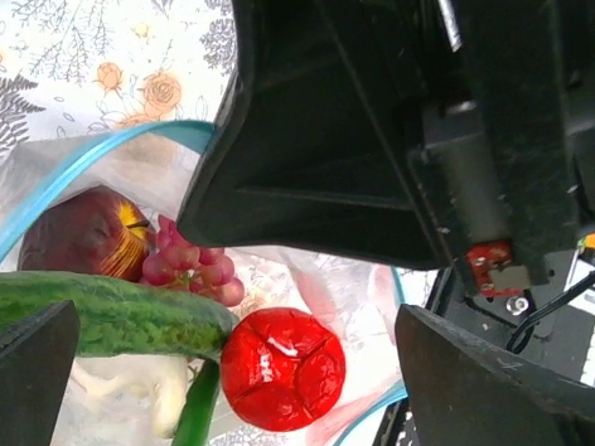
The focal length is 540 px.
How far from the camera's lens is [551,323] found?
42.3cm

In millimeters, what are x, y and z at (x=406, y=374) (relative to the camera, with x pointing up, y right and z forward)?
(-40, 28, 143)

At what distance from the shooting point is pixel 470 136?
8.3 centimetres

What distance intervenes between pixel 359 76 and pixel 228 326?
0.197 meters

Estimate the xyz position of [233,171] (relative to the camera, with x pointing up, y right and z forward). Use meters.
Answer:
(0.012, -0.016, 0.132)

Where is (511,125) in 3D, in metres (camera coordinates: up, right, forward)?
(0.013, 0.028, 0.077)

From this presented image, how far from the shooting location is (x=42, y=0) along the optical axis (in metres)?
0.383

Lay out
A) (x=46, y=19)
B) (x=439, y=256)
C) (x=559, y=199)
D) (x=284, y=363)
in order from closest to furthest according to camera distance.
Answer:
(x=559, y=199) → (x=439, y=256) → (x=284, y=363) → (x=46, y=19)

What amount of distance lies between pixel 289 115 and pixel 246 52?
23 mm

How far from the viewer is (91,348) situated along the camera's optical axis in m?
0.181

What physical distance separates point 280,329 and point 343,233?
0.373 feet

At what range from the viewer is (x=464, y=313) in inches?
16.29

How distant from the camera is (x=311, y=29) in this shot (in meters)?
0.088

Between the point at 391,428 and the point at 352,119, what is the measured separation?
321mm

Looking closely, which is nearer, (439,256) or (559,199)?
(559,199)

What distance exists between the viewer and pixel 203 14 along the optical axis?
414 millimetres

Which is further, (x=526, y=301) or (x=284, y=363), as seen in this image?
(x=526, y=301)

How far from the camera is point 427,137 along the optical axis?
0.086m

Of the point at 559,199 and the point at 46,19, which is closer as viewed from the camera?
the point at 559,199

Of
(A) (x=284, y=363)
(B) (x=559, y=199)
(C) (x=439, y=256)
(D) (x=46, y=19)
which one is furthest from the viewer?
(D) (x=46, y=19)

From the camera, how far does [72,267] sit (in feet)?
0.890

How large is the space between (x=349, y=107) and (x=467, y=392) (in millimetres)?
59

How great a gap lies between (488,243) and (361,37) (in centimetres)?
4.7
